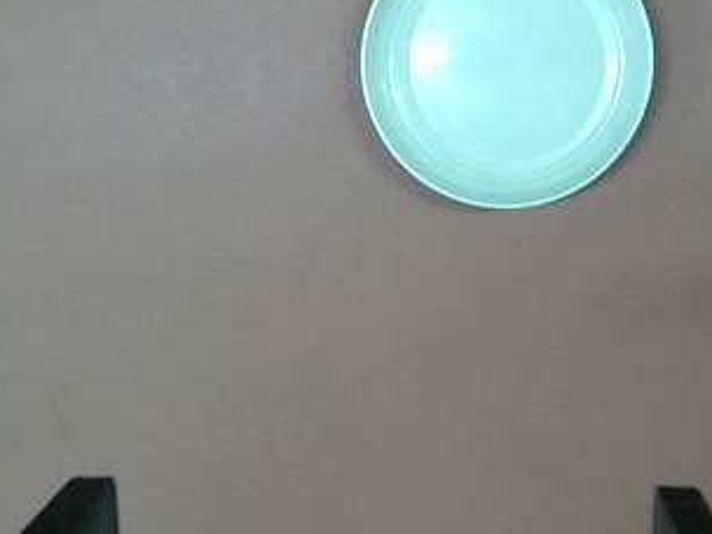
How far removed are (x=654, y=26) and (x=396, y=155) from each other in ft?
0.663

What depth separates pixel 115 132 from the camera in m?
0.686

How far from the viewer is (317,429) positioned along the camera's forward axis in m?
0.705

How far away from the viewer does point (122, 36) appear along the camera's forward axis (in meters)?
0.671

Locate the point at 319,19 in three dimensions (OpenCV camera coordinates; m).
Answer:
(-0.025, -0.178, 0.645)

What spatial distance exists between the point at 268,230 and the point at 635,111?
279 millimetres

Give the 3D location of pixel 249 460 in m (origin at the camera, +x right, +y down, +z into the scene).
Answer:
(-0.079, 0.146, 0.719)

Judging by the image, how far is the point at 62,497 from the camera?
0.149m

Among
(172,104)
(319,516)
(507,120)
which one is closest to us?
(507,120)

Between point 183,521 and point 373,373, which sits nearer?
point 373,373

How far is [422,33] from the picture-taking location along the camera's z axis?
0.626 m

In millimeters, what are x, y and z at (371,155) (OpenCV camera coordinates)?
(12, -81, 658)

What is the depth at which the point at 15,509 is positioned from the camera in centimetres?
75.9

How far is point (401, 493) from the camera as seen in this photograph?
2.309 ft

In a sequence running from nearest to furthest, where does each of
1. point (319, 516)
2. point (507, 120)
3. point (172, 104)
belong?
point (507, 120) → point (172, 104) → point (319, 516)

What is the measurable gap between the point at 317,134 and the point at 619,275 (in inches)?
9.51

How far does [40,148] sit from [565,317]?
41.0 cm

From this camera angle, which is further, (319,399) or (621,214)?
(319,399)

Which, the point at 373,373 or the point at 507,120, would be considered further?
the point at 373,373

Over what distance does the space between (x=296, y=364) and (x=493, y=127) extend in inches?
9.07

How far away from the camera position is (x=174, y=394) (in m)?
0.719

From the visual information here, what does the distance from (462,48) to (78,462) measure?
1.427 ft

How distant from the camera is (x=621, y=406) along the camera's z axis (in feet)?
2.175
